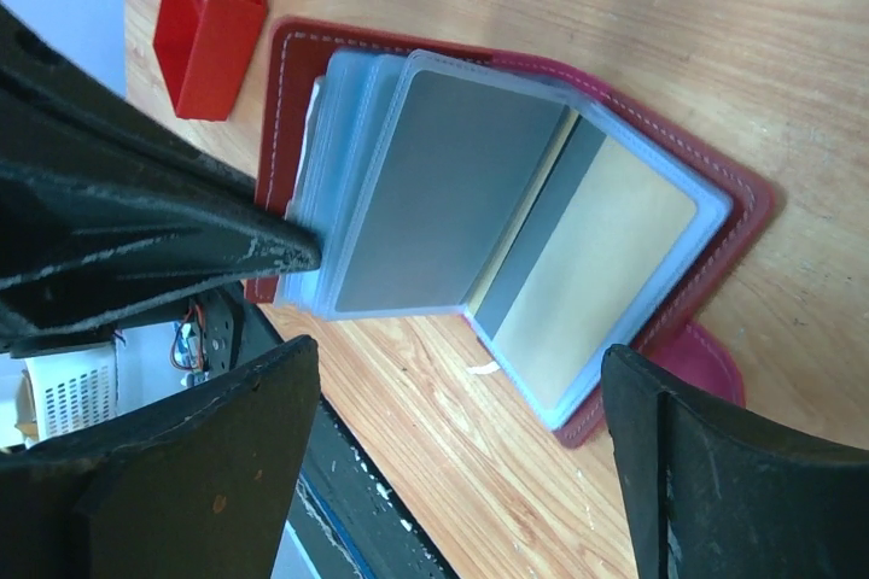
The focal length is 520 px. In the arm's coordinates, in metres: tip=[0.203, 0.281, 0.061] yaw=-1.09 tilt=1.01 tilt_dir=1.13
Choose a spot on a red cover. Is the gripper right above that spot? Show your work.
Red cover: pixel (305, 39)
Where the gripper would land: (541, 327)
Error right in the picture ≈ -0.006 m
Error up in the picture ≈ 0.077 m
Picture right, in the arm's axes = (cos(yaw), sin(yaw)) = (cos(-1.09), sin(-1.09)) = (0.462, -0.887)
Picture up, in the arm's axes = (-sin(yaw), cos(yaw)) = (0.887, 0.462)
Move = error right × picture right + error up × picture up = -0.006 × (0.462, -0.887) + 0.077 × (0.887, 0.462) = (0.066, 0.041) m
New position = tip + move = (0.203, 0.281) + (0.066, 0.041) = (0.269, 0.322) m
Length of the move = √(0.066² + 0.041²) = 0.078 m
Lined up (within 0.02 m)? 0.078 ≥ 0.02, so no
